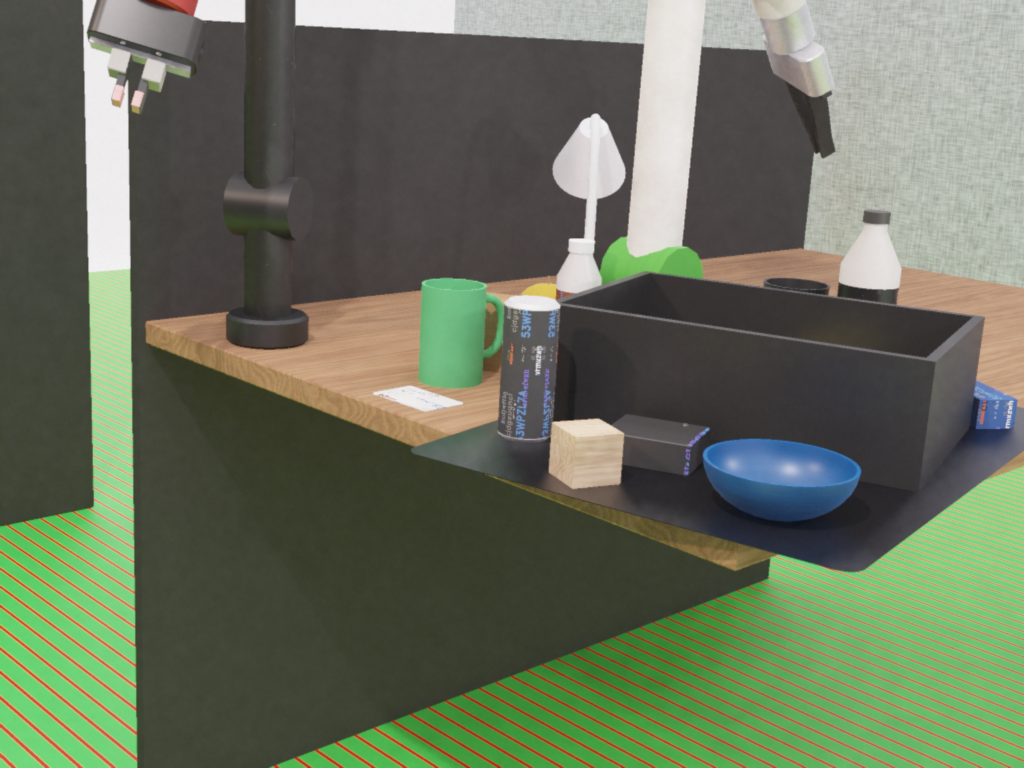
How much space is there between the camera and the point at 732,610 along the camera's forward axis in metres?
2.715

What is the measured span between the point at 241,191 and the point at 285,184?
5.3 centimetres

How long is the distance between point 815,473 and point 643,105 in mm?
586

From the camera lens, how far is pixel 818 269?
246.1cm

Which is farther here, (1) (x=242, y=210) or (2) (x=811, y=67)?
(2) (x=811, y=67)

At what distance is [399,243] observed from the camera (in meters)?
2.005

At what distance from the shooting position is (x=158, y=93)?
66.57 inches

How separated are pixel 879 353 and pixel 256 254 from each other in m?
0.752

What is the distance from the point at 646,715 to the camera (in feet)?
7.459

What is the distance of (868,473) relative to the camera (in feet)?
4.104

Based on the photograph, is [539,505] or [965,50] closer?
[539,505]

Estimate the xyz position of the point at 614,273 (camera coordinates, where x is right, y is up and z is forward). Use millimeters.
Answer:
(123, 133, 1656)

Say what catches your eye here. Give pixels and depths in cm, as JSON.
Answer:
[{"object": "bowl", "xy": [780, 470], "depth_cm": 121.0}, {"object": "box", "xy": [662, 444], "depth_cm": 124.3}]

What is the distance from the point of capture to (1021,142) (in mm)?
4108

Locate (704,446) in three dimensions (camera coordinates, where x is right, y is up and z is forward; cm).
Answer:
(17.9, -5.8, 128.3)

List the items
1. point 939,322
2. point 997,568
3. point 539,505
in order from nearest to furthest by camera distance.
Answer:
point 939,322 < point 539,505 < point 997,568

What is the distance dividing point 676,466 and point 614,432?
0.081 metres

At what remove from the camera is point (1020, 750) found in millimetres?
2227
